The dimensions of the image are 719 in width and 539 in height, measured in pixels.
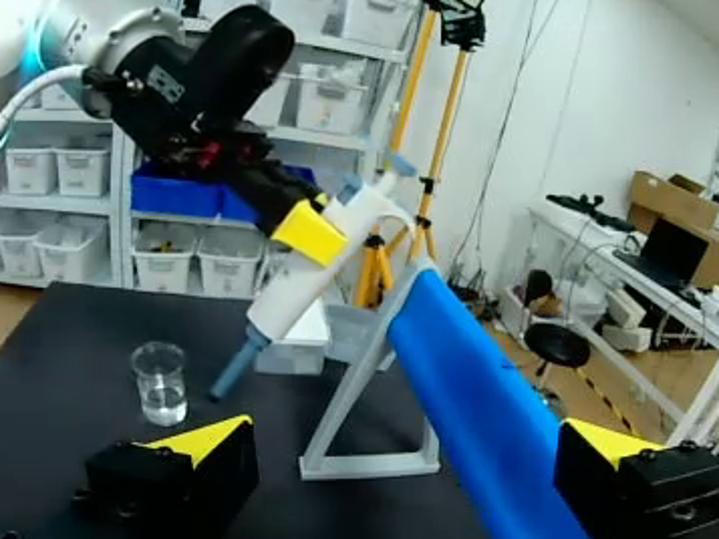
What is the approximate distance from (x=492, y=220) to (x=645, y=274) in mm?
1250

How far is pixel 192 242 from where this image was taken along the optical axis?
83.56 inches

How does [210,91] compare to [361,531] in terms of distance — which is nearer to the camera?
[210,91]

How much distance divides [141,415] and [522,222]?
2725 mm

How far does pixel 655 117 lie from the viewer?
8.501ft

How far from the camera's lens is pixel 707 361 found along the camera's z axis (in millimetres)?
2519

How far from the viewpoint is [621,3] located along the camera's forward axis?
2.162 meters

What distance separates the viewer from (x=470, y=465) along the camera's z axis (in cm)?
21.6

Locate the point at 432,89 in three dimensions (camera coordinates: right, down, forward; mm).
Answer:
(388, -1019, 2224)

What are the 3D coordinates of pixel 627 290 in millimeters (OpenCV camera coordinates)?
(1999, 155, 2739)

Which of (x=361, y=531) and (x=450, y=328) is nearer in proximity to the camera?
(x=450, y=328)

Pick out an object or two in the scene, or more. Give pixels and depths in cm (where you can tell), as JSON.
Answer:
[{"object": "beaker", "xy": [162, 381]}, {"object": "stand", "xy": [474, 411], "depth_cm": 23.0}]

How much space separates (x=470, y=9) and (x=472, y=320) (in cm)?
172.9

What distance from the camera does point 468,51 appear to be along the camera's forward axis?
1.763m

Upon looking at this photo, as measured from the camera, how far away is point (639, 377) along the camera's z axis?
181.1 centimetres

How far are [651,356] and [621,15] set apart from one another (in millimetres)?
2516

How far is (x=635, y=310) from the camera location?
2.472 metres

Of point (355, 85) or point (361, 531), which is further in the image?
point (355, 85)
